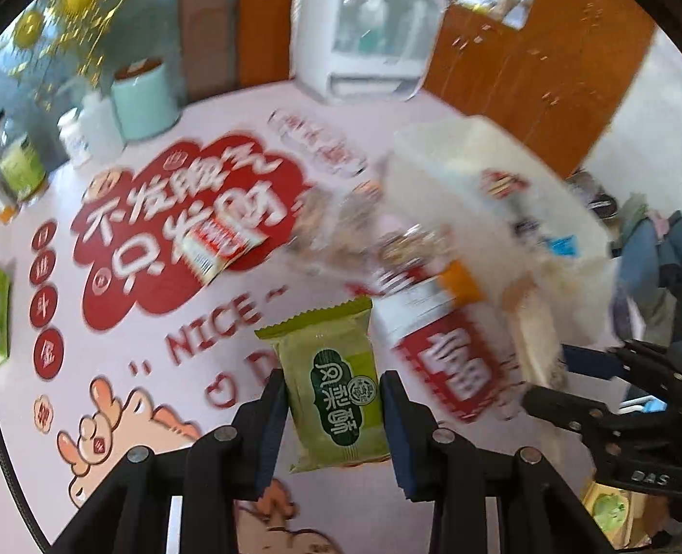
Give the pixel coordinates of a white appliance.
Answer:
[365,39]

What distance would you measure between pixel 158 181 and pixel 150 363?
259 millimetres

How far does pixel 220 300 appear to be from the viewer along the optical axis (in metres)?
0.266

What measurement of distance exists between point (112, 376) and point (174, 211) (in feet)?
0.673

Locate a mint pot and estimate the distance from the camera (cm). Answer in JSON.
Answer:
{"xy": [145, 102], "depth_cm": 34.1}

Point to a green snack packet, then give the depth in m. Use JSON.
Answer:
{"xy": [334, 388], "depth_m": 0.106}

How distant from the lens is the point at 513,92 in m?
1.346

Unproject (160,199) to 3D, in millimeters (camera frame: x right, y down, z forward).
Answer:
(-231, -106, 326)

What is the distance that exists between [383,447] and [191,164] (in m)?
0.422

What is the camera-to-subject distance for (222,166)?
370 millimetres

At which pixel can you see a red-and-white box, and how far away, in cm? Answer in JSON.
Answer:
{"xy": [448, 358], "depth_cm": 27.0}

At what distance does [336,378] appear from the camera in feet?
0.354

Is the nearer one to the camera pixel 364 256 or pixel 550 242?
pixel 364 256

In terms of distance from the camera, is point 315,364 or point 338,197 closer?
point 315,364

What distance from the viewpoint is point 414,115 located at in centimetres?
54.6

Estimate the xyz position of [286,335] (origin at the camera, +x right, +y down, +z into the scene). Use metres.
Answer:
(-0.021, 0.023, 0.114)

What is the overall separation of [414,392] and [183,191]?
356 millimetres

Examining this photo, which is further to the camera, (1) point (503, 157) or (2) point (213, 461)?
(1) point (503, 157)

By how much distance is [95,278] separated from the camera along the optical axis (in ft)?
0.826

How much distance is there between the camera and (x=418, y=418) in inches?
3.26

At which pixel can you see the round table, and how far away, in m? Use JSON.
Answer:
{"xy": [104, 343], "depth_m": 0.218}

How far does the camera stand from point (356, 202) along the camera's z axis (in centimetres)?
29.7

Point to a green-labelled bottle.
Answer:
[22,165]
